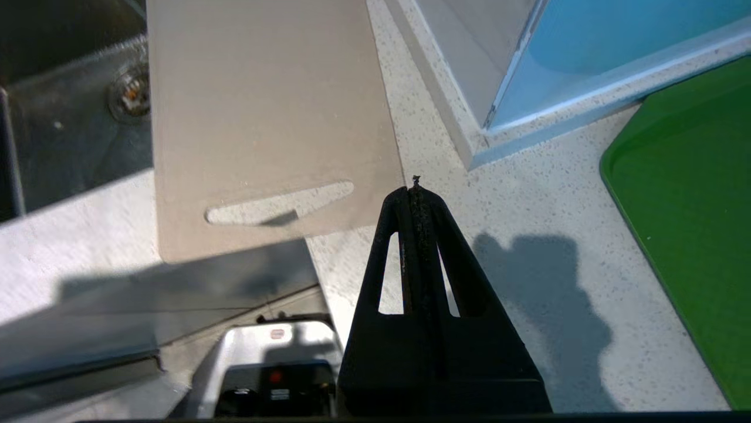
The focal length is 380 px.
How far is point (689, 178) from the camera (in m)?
0.355
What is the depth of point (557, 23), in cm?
20.3
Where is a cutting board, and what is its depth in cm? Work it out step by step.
Position in the image: (263, 105)
Edges: (153, 131), (392, 120)
Apparent size = sqrt((392 - 153)^2 + (131 - 120)^2) = 239 px
True size ≈ 25.7 cm
Depth = focal length * true size / apparent size = 380 * 25.7 / 239 = 40.9 cm
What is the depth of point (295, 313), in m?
1.238
